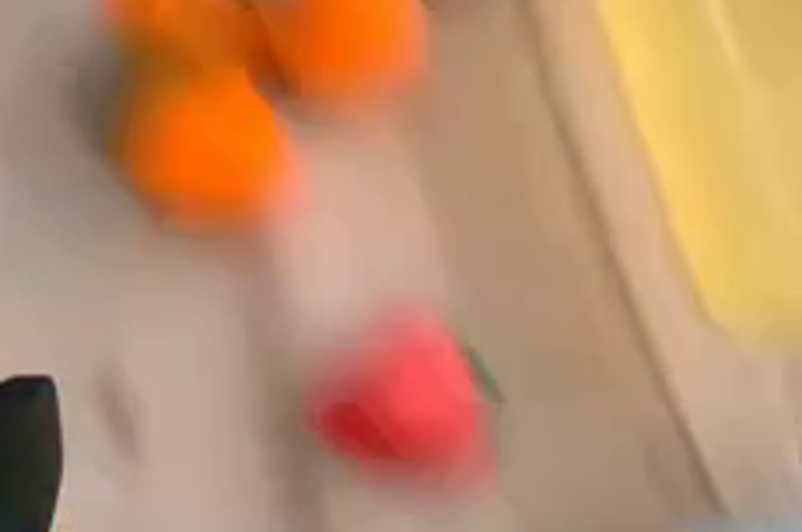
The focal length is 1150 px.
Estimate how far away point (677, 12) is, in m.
0.30
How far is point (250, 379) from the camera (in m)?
0.30
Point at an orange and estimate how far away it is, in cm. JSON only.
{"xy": [204, 159], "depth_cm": 28.9}
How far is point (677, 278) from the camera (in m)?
0.32
